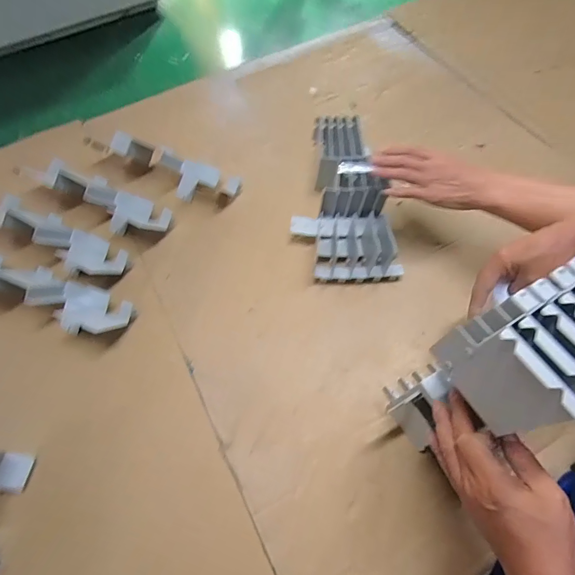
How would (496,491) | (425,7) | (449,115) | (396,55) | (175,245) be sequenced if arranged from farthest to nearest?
(425,7)
(396,55)
(449,115)
(175,245)
(496,491)

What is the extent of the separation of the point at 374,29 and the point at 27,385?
45.99 inches

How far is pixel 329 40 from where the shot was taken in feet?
3.226

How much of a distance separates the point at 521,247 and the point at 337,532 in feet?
1.399

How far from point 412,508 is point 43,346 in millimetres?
623

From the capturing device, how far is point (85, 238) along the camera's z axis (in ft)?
2.150

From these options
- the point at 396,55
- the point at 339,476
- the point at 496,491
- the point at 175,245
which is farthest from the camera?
the point at 396,55

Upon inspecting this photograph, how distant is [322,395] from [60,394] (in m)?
0.418

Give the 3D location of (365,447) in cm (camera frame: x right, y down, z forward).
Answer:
(11.3, 23.2, 53.2)

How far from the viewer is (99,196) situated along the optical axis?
684 mm

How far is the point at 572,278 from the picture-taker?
0.282 metres

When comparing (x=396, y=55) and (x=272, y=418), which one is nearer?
(x=272, y=418)

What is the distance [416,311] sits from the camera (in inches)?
24.47

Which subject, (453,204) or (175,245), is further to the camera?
(175,245)

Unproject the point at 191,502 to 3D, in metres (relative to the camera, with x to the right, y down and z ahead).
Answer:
(-0.138, 0.310, 0.528)

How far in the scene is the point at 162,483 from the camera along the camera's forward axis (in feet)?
1.768

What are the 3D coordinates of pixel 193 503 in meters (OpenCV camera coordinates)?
(-0.135, 0.311, 0.528)

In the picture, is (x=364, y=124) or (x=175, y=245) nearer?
(x=175, y=245)

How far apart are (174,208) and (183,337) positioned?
0.284 m

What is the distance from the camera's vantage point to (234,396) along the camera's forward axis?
0.566 metres

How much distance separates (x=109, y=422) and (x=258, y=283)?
326mm

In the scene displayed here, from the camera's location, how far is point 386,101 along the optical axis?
86.3 centimetres

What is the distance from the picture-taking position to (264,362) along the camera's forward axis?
59.1cm
